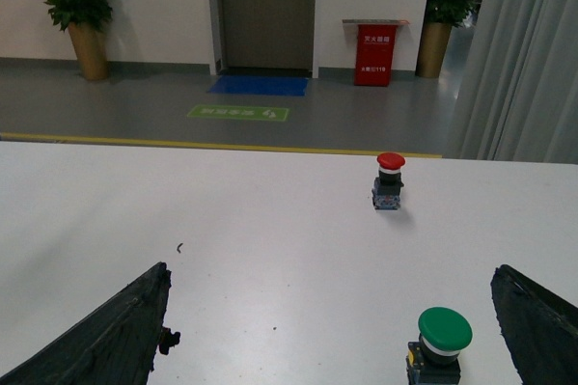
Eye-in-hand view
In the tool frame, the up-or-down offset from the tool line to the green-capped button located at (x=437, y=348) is 16.2 centimetres down.
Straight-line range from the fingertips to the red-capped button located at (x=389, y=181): 43.3 centimetres.
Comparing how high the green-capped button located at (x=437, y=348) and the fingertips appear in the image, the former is lower.
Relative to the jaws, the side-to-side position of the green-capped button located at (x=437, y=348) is 9.3 centimetres right.
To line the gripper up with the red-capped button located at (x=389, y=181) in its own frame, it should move 12.0 centimetres right and 18.1 centimetres down.
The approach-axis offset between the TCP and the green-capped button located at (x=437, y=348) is 10.0 centimetres.
